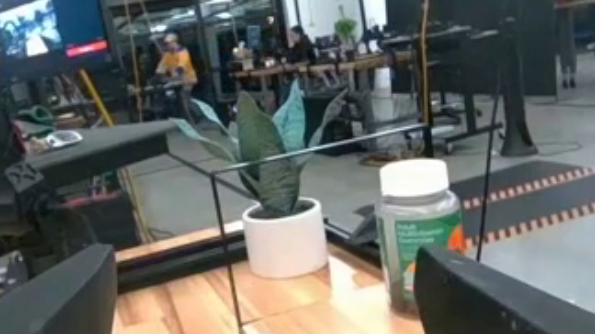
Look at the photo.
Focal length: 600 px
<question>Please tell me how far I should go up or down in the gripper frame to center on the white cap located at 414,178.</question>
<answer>It's 11.0 cm down.</answer>
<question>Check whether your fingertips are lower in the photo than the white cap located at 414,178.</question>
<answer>Yes.</answer>
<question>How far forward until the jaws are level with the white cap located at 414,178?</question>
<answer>Still 31.9 cm.</answer>
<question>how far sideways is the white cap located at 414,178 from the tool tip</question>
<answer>Just about 13.6 cm right.</answer>
